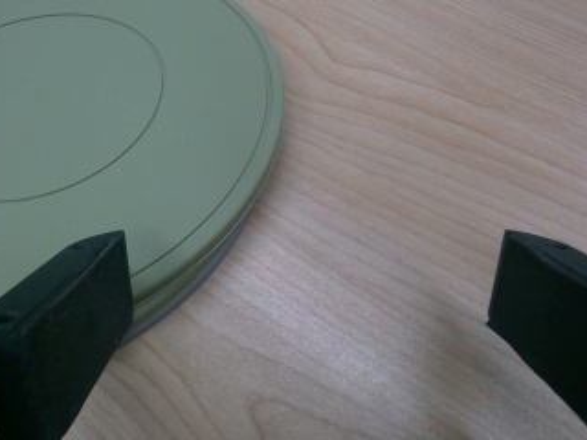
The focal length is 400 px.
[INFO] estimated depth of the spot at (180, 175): 0.10m
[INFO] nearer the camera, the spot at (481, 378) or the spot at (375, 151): the spot at (481, 378)
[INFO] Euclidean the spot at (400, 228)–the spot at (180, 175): 0.07m
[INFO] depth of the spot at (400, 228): 0.13m
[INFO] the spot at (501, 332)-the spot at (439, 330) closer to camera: the spot at (501, 332)
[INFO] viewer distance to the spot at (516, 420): 0.10m
